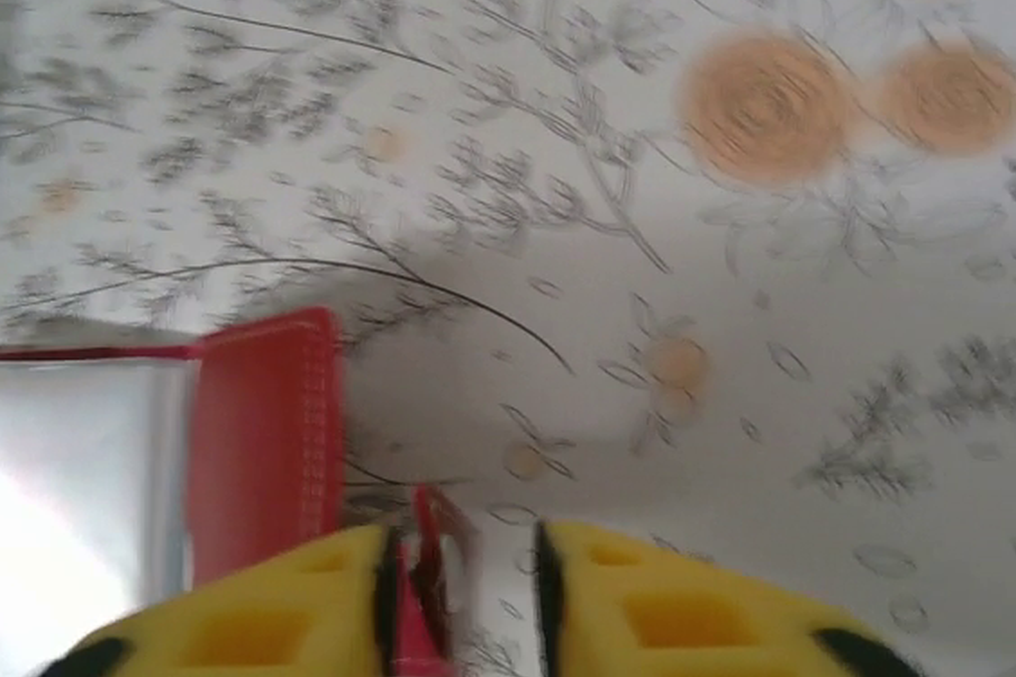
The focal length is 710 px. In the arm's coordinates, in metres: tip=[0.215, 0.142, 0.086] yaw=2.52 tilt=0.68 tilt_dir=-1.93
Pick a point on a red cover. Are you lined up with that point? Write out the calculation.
Red cover: pixel (263, 494)
Spot straight below the gripper: (530, 507)
Gap right in the picture ≈ -0.048 m
Gap up in the picture ≈ 0.005 m
Picture right, in the arm's axes = (cos(yaw), sin(yaw)) = (cos(2.52), sin(2.52)) = (-0.813, 0.582)
Picture up, in the arm's axes = (-sin(yaw), cos(yaw)) = (-0.582, -0.813)
Move = gap right × picture right + gap up × picture up = -0.048 × (-0.813, 0.582) + 0.005 × (-0.582, -0.813) = (0.036, -0.032) m
Goal = tip + move = (0.215, 0.142) + (0.036, -0.032) = (0.251, 0.110) m
Distance to move = √(0.036² + (-0.032)²) = 0.048 m
Lined up (within 0.02 m)? 0.048 ≥ 0.02, so no
